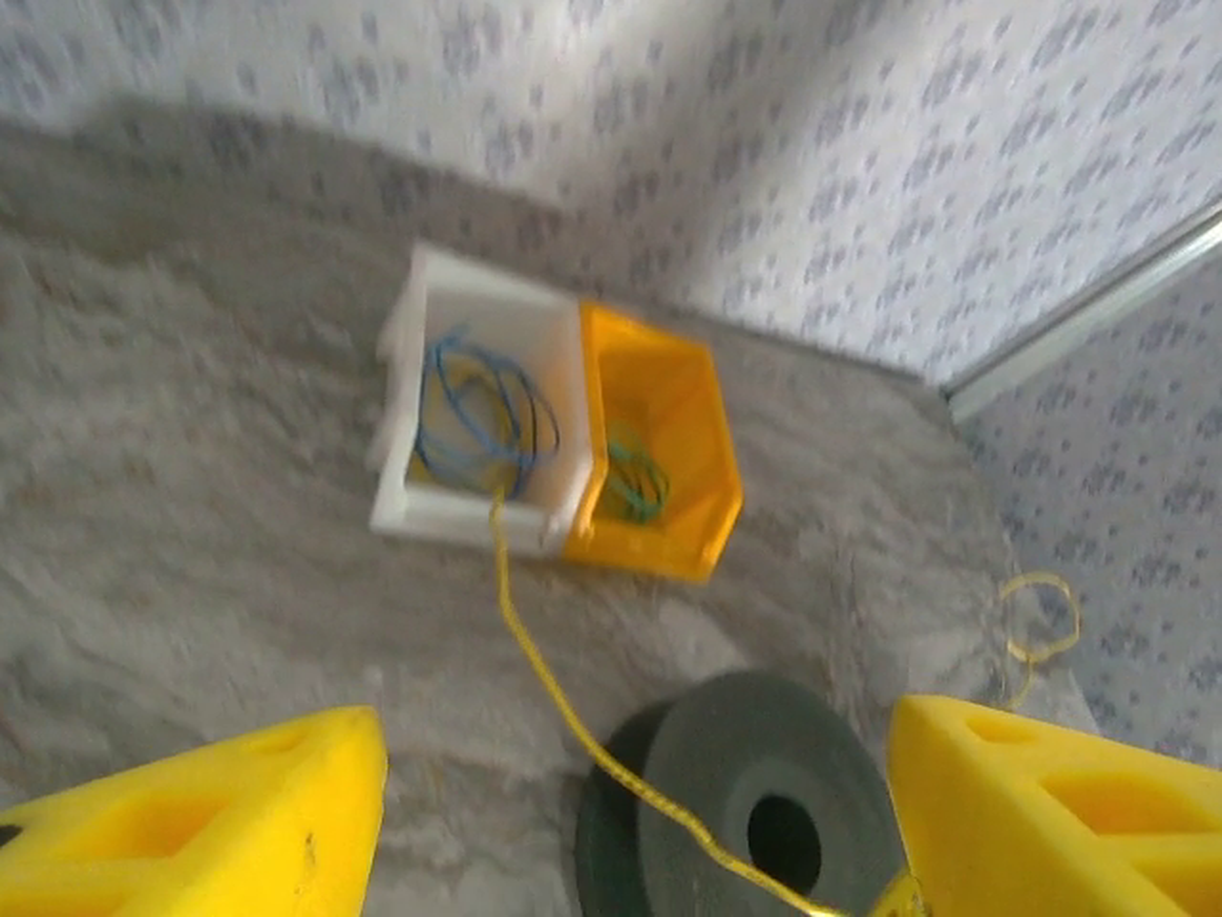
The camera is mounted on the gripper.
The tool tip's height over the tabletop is 33.3 centimeters.
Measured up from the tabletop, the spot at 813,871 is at 6.2 centimeters.
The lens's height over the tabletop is 41.4 centimeters.
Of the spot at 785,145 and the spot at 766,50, the spot at 785,145 is lower.
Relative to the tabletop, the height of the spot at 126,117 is 2.5 centimeters.
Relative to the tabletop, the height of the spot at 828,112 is 22.7 centimeters.
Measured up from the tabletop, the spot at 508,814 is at 0.0 centimeters.
